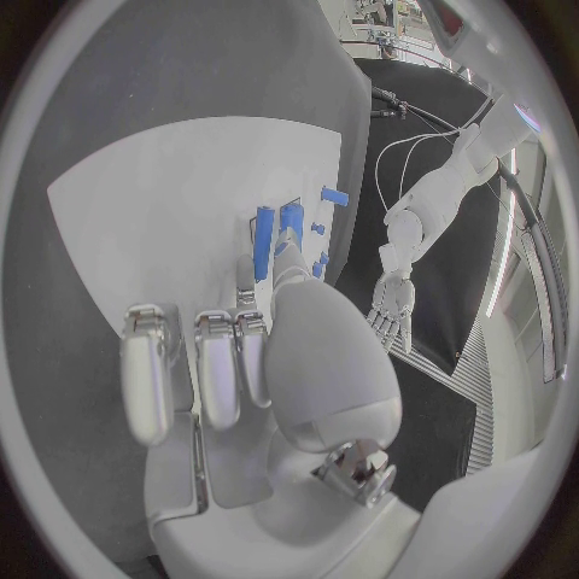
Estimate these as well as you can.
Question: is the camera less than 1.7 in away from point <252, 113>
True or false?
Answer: False

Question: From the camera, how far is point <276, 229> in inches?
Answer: Approximately 6.5 in

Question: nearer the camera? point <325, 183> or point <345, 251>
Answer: Point <325, 183>

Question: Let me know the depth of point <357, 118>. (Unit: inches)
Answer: Approximately 12.9 in

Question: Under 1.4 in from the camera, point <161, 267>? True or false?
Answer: False

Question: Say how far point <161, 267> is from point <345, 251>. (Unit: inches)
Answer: Approximately 27.5 in

